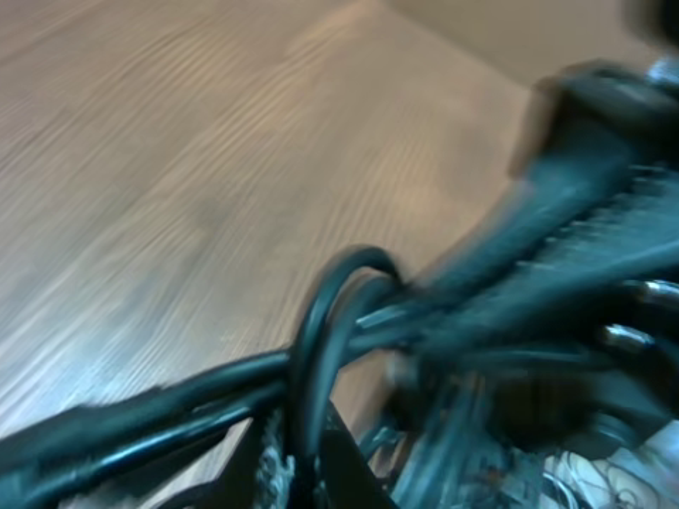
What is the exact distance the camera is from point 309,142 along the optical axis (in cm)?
53.2

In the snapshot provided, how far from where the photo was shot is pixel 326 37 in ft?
2.12

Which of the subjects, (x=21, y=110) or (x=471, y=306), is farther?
(x=21, y=110)

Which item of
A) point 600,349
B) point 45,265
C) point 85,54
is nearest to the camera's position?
point 600,349

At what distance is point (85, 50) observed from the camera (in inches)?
19.01

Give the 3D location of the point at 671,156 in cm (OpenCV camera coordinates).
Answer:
(8.4, -2.5, 12.3)

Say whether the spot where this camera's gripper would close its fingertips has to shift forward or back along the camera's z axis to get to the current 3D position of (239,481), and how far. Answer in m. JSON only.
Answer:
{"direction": "back", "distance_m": 0.029}

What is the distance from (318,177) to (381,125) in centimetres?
13.5

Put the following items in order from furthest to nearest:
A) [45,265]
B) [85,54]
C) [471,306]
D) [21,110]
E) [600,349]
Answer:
1. [85,54]
2. [21,110]
3. [45,265]
4. [600,349]
5. [471,306]

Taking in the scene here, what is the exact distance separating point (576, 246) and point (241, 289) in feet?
1.08

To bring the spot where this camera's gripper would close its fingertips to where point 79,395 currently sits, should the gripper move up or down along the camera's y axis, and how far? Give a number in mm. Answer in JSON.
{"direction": "down", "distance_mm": 70}

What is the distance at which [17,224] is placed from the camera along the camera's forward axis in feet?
1.20

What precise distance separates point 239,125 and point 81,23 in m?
0.22

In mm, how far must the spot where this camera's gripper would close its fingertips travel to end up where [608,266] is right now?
81

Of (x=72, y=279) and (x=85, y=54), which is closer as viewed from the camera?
(x=72, y=279)

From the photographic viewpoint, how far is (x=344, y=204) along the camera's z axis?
1.652 ft

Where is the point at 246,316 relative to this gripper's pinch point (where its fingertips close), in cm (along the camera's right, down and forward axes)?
(-7.4, 2.0, 30.6)

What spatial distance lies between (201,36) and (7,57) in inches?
8.49

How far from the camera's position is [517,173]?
2.100 ft

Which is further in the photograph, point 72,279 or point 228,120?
point 228,120

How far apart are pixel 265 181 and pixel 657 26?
39.5cm

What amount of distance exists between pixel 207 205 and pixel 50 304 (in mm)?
164

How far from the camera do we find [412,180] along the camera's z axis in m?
0.56

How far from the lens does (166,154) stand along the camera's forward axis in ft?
1.49

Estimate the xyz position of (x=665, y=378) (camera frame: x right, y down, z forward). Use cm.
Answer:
(9.5, 3.6, 14.1)

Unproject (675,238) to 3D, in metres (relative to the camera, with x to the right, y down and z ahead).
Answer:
(0.078, -0.004, 0.112)

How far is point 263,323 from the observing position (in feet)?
1.32
